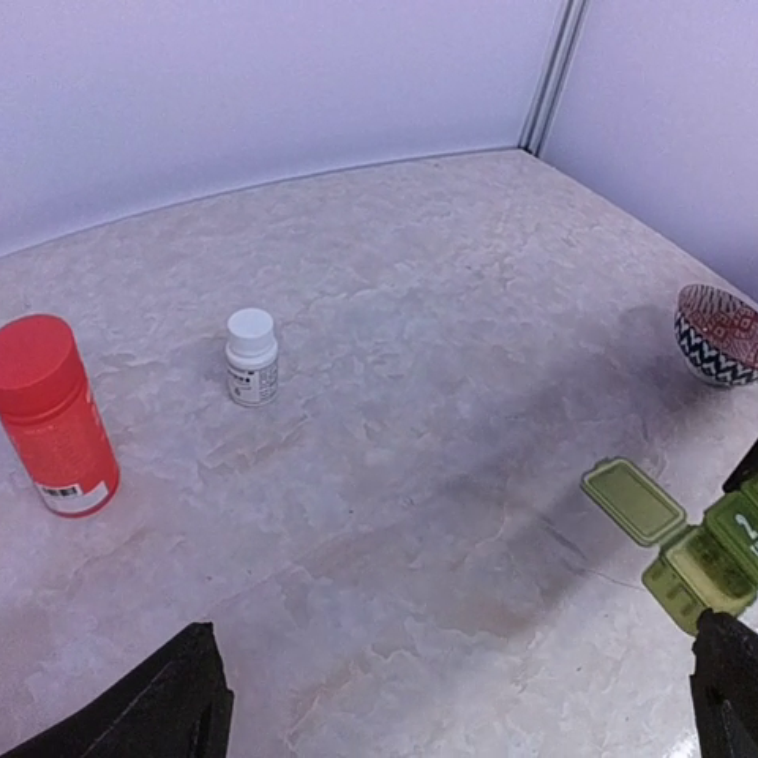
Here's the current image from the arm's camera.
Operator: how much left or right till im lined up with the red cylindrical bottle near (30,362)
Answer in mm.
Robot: Left 189 mm.
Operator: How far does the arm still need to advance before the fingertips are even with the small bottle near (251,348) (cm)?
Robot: 23.2 cm.
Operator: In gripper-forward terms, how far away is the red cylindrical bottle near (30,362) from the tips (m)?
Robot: 0.122 m.
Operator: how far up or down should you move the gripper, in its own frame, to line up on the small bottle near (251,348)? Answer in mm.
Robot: Down 36 mm.
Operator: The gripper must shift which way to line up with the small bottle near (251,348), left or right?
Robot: Left.
